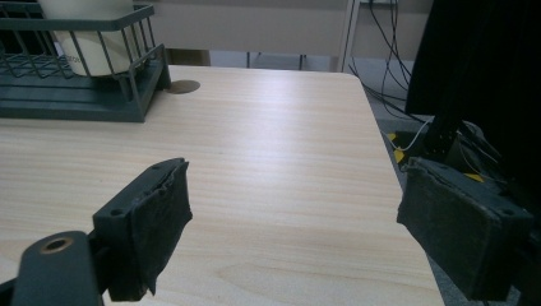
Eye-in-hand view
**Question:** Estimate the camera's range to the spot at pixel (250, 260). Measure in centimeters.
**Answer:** Estimated at 17.4 centimeters.

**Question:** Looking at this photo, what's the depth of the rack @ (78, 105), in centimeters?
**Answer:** It's 30.8 centimeters away.

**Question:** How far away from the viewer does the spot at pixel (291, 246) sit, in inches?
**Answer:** Its depth is about 7.2 inches.

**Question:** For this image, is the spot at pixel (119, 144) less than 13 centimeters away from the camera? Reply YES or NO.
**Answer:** NO

